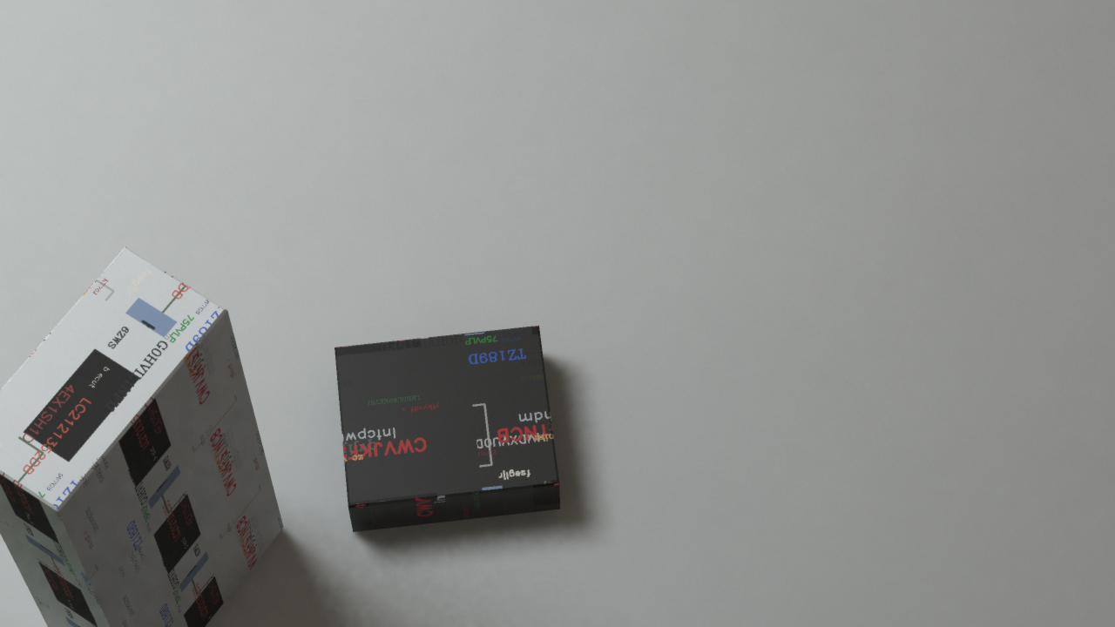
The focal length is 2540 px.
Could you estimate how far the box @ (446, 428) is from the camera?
0.931 meters
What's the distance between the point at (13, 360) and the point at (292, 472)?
0.119 meters
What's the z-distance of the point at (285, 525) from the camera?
0.939 meters
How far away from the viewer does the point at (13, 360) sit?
0.971 meters
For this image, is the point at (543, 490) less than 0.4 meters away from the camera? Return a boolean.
false
